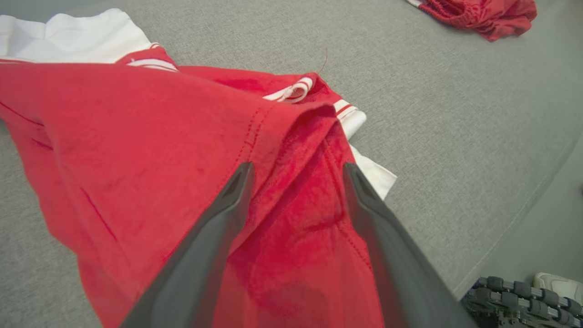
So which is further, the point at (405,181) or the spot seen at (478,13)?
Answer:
the spot seen at (478,13)
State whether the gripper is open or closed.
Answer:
The gripper is open, with a gap between its two fingers.
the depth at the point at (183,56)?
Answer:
178 mm
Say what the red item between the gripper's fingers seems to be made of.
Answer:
It seems to be made of soft woven or knitted fabric.
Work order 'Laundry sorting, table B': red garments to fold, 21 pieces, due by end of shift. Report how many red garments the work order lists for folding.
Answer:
The work order lists 21 pieces for folding.
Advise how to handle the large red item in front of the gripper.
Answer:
Pinch a raised fold or edge of the fabric gently and lift it slowly so it doesn't snag or bunch up further.
